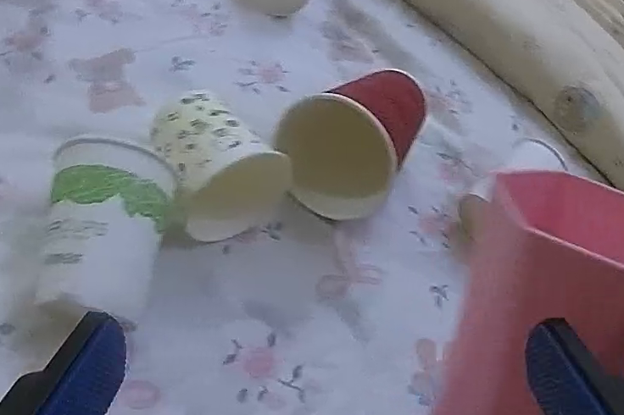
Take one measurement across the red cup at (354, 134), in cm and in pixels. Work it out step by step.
Actual span: about 8.1 cm
Opposite edges: (336, 87), (381, 205)
Span in pixels = sqrt((381 - 336)^2 + (205 - 87)^2) = 126 px
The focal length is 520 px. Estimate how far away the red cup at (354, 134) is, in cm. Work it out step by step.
Depth = focal length * actual span / span in pixels = 520 * 8.1 / 126 = 33.4 cm
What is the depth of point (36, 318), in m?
0.234
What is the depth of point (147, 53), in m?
0.380
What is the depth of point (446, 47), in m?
0.547
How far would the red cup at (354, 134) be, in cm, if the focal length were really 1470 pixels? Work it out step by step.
Depth = focal length * actual span / span in pixels = 1470 * 8.1 / 126 = 94.5 cm
